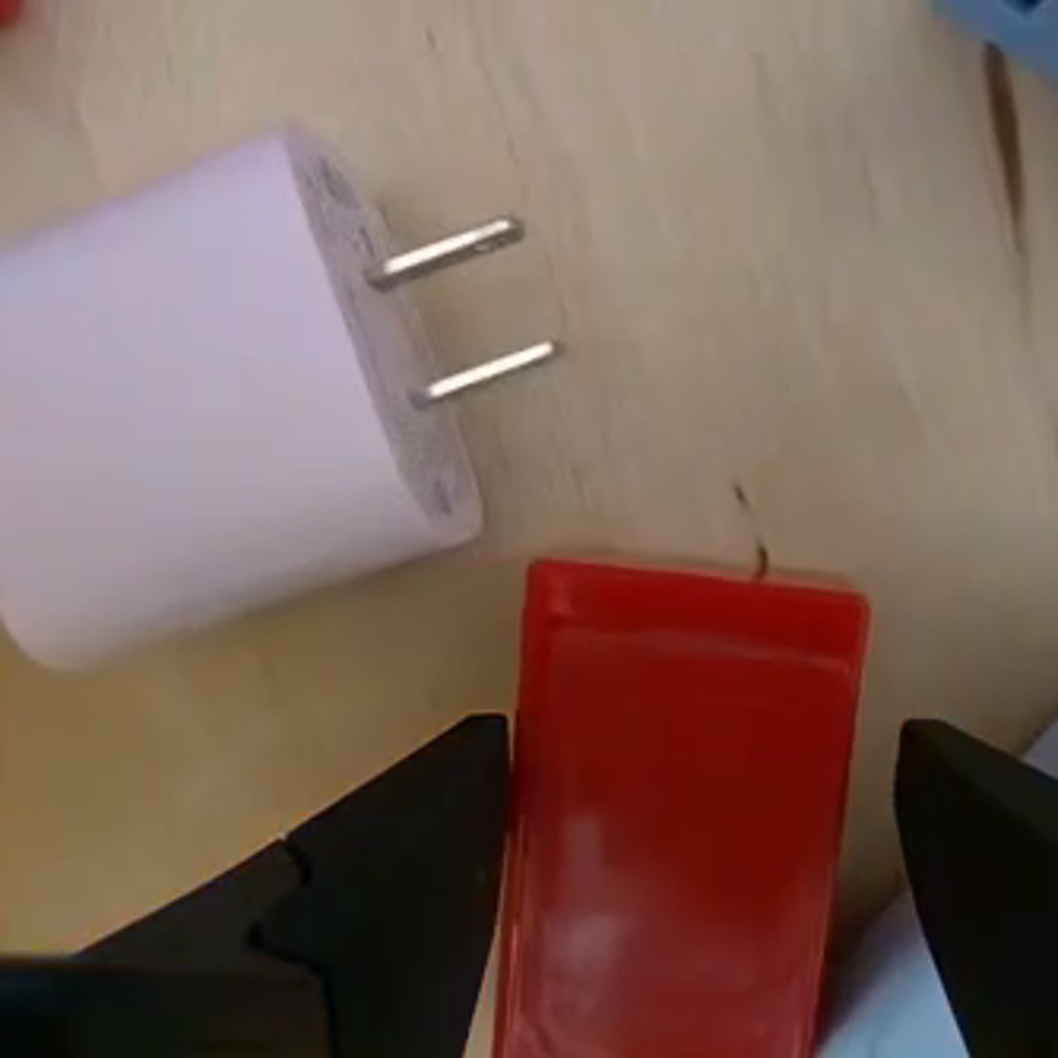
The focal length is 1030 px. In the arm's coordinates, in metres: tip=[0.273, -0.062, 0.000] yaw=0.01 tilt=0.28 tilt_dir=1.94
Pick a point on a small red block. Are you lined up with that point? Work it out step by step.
Small red block: pixel (676, 841)
Where the gripper would land: (699, 758)
Error right in the picture: about -0.002 m
Error up in the picture: about -0.008 m
Picture right, in the arm's axes = (cos(yaw), sin(yaw)) = (cos(0.01), sin(0.01)) = (1.000, 0.010)
Picture up, in the arm's axes = (-sin(yaw), cos(yaw)) = (-0.010, 1.000)
Move = error right * picture right + error up * picture up = -0.002 * (1.000, 0.010) + (-0.008) * (-0.010, 1.000) = (-0.002, -0.008) m
Target = tip + move = (0.273, -0.062) + (-0.002, -0.008) = (0.271, -0.070) m
Length of the move = sqrt((-0.002)^2 + (-0.008)^2) = 0.008 m
Lined up (within 0.02 m)? 0.008 < 0.02, so yes
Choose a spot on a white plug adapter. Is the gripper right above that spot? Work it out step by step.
White plug adapter: pixel (182, 388)
Where the gripper would land: (699, 758)
Error right in the picture: about -0.048 m
Error up in the picture: about 0.038 m
Picture right, in the arm's axes = (cos(yaw), sin(yaw)) = (cos(0.01), sin(0.01)) = (1.000, 0.010)
Picture up, in the arm's axes = (-sin(yaw), cos(yaw)) = (-0.010, 1.000)
Move = error right * picture right + error up * picture up = -0.048 * (1.000, 0.010) + 0.038 * (-0.010, 1.000) = (-0.048, 0.038) m
Target = tip + move = (0.273, -0.062) + (-0.048, 0.038) = (0.225, -0.024) m
Length of the move = sqrt((-0.048)^2 + 0.038^2) = 0.061 m
Lined up (within 0.02 m)? 0.061 >= 0.02, so no
